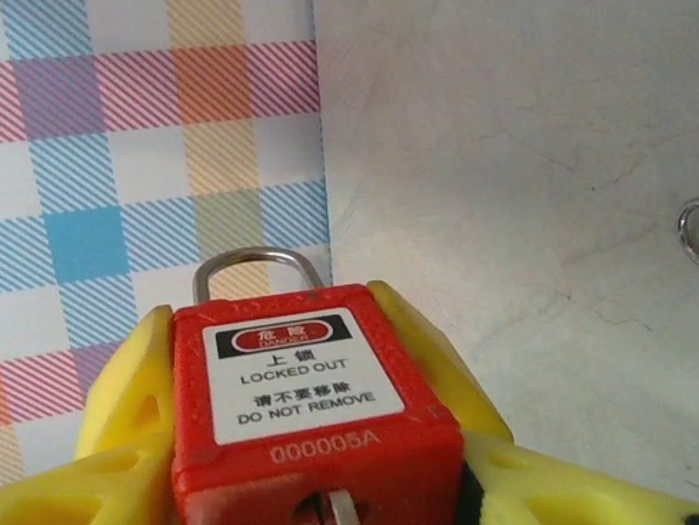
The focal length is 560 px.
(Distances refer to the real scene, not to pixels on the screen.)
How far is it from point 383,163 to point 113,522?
468 mm

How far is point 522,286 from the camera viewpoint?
0.34m

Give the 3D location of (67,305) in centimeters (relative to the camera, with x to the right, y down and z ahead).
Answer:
(-34.7, 5.3, 66.6)

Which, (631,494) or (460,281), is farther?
(460,281)

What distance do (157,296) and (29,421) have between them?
229 mm

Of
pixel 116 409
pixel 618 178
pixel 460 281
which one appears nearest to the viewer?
pixel 116 409

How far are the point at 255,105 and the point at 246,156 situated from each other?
0.210ft

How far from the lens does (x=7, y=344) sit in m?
0.65

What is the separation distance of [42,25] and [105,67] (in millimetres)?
76

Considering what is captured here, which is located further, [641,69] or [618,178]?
[618,178]

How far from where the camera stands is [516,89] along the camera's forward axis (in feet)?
1.04

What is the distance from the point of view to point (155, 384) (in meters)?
0.10

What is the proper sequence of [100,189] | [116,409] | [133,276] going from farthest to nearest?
[133,276] > [100,189] > [116,409]

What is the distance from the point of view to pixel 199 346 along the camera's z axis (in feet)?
0.30

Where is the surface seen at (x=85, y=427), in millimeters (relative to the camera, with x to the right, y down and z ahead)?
(-50, 31, 103)

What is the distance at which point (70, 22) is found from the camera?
23.09 inches

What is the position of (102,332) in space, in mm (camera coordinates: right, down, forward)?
(-313, 89, 689)

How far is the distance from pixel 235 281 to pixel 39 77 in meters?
0.33

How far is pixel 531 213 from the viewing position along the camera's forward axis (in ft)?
1.07

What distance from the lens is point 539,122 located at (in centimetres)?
30.5

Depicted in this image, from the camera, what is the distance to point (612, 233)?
0.887 ft

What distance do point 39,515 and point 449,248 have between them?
373 mm
